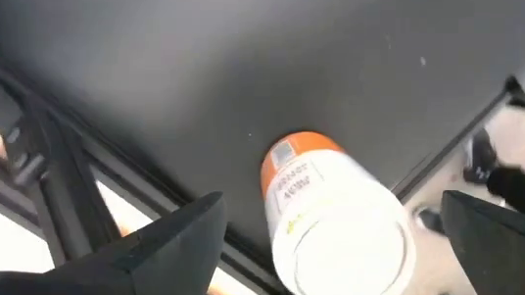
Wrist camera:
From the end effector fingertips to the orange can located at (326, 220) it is 2.4 cm.
